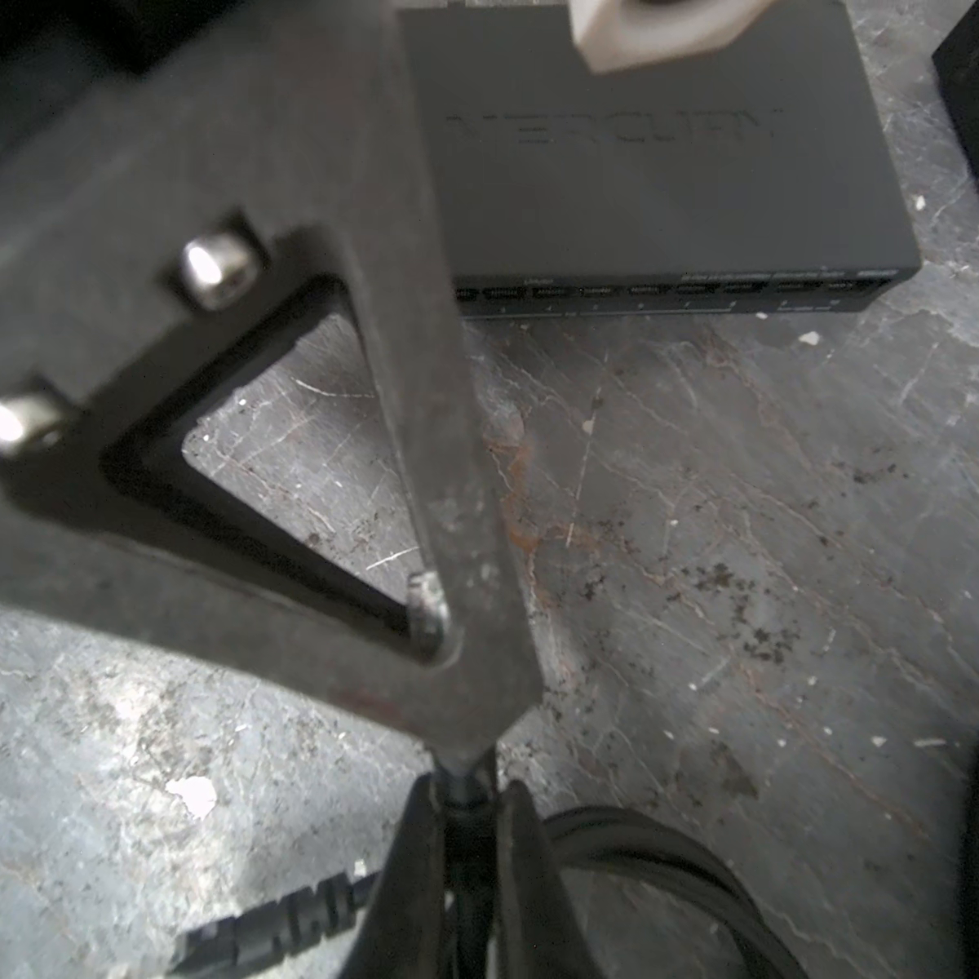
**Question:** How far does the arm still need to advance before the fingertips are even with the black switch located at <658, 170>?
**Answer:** The black switch located at <658, 170>: 12.6 centimetres.

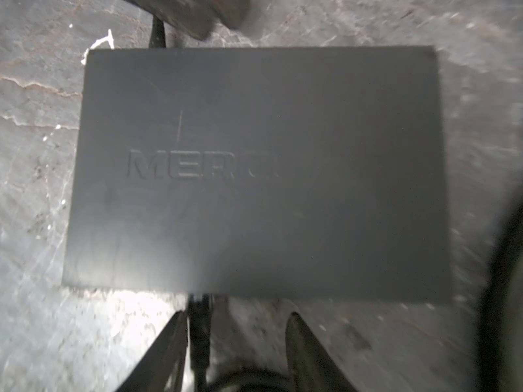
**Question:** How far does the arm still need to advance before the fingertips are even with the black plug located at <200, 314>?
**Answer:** The black plug located at <200, 314>: 1.1 centimetres.

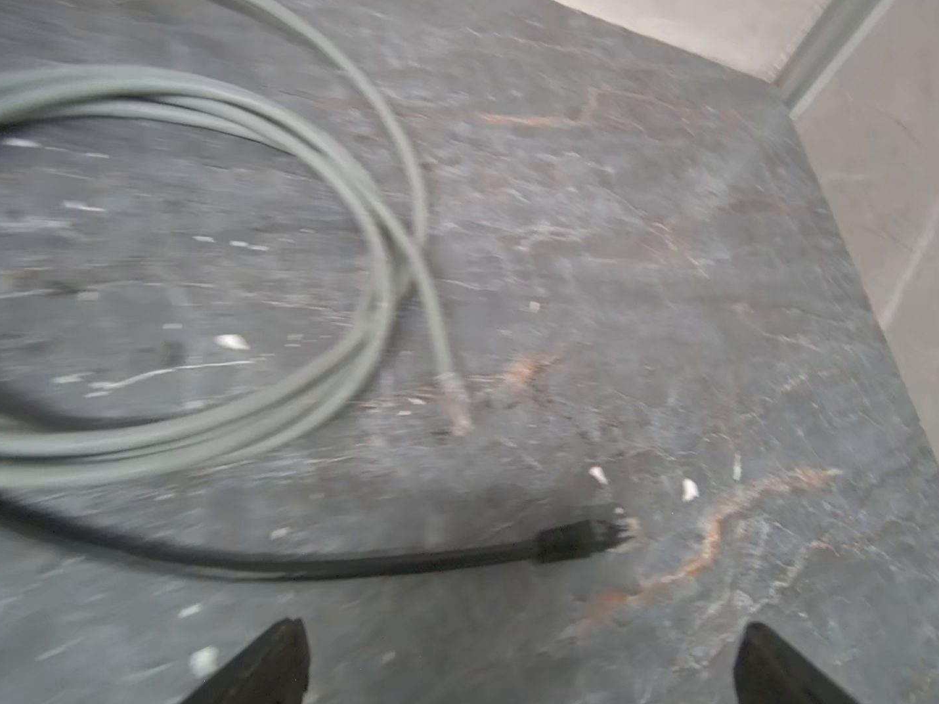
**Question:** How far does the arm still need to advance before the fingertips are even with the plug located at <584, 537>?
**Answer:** The plug located at <584, 537>: 7.1 centimetres.

